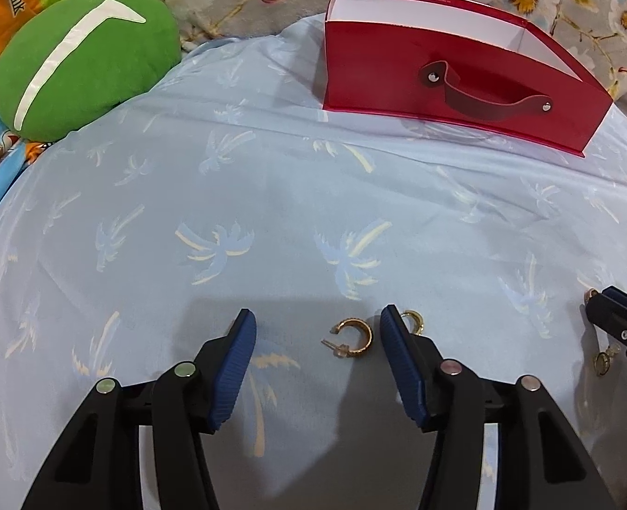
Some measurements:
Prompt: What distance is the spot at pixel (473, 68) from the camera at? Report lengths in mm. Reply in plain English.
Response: It's 179 millimetres away.

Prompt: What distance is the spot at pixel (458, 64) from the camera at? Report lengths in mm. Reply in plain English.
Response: It's 181 millimetres away.

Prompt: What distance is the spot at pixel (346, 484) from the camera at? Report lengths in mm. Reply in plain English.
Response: It's 85 millimetres away.

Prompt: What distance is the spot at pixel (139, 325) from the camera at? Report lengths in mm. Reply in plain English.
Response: It's 126 millimetres away.

